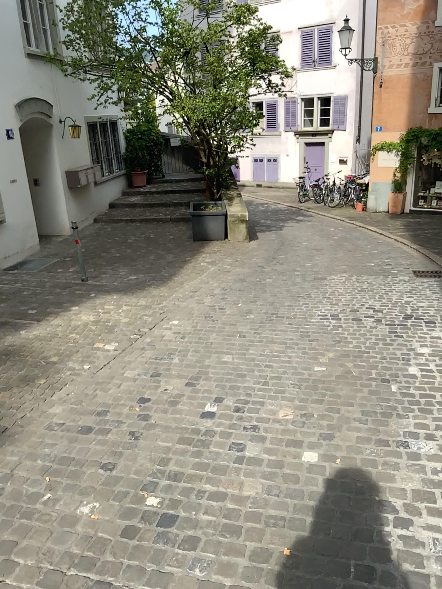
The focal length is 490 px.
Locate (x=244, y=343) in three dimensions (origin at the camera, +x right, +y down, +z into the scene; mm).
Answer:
(209, 478, 4270)

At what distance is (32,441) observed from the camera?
9.41 ft

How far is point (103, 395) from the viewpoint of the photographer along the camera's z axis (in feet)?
11.1

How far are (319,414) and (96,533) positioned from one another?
58.9 inches

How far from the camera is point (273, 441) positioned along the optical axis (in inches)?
109

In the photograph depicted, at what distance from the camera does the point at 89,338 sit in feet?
14.7

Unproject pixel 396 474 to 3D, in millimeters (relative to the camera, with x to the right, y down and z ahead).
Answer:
(871, 921, 2426)

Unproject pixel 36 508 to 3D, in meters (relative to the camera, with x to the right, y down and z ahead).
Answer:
(-0.86, 1.03, 2.30)

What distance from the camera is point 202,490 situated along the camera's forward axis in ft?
7.82

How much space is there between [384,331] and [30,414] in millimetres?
3013

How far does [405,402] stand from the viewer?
10.2 feet

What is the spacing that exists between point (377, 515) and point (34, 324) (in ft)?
12.1

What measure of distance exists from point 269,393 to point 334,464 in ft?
2.83

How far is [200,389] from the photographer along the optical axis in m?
3.44

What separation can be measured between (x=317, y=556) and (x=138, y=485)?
0.94 metres

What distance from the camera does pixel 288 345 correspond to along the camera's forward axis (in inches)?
164

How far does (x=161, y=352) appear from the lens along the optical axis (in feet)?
13.6

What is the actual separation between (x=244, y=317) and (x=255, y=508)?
280cm
